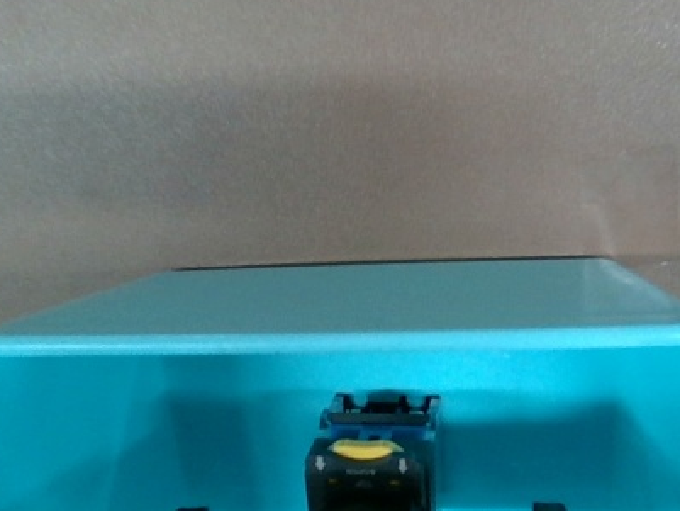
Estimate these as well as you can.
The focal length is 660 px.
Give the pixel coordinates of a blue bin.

(72,377)

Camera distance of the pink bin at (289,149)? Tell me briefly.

I can't spot any pink bin.

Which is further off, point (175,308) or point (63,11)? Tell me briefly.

point (63,11)

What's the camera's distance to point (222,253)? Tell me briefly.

About 18.2cm from the camera.

